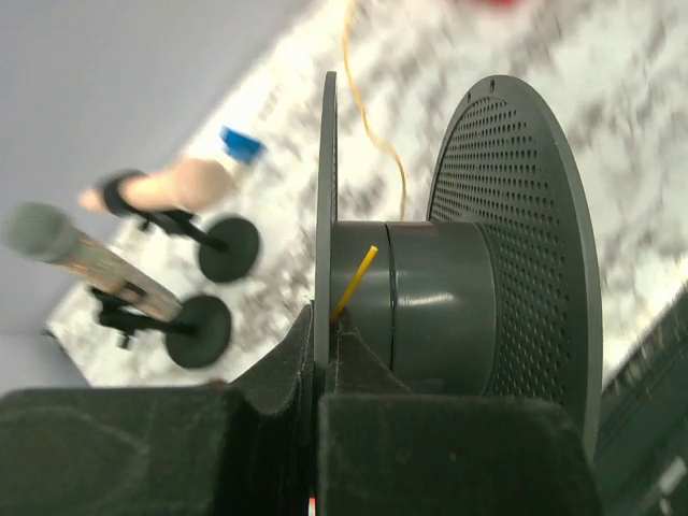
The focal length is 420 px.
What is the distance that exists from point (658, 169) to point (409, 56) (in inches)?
15.00

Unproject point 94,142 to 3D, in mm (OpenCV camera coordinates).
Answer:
(-373, -178, 616)

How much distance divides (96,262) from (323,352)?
0.381m

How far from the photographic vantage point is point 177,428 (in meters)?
0.032

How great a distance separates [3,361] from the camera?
64.5cm

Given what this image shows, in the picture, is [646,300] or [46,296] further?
[46,296]

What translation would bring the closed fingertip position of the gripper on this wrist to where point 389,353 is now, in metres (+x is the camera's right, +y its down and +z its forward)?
(0.022, 0.014, 0.006)

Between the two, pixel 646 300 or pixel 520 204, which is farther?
pixel 646 300

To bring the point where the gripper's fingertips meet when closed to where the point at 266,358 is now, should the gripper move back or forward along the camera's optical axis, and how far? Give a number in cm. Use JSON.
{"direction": "back", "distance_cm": 5.3}

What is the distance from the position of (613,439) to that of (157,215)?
0.564 meters

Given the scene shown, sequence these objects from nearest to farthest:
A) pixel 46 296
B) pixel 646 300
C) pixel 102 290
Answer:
pixel 102 290, pixel 646 300, pixel 46 296

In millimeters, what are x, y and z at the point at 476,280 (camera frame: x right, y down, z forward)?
(49, 6, 159)

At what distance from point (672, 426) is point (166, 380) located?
2.167ft

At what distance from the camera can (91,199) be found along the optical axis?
0.468 m

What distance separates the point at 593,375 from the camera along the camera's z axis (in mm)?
105

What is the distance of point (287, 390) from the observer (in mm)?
76

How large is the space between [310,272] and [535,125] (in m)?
0.499

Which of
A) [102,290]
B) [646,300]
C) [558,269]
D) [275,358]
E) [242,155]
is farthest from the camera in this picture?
[242,155]

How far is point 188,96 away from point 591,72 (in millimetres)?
604

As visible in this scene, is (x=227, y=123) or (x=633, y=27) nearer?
(x=633, y=27)

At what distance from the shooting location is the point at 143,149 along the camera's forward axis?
68.4cm

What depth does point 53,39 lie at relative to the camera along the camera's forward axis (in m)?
0.504

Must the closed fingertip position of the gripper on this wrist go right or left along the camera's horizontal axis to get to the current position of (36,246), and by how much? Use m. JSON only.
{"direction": "left", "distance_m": 0.252}

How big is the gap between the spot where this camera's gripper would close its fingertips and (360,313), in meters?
0.012

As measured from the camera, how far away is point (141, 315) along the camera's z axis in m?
0.512

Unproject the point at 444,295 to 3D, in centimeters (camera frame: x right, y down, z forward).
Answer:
(3.6, 1.2, 15.7)

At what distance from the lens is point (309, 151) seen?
26.17 inches
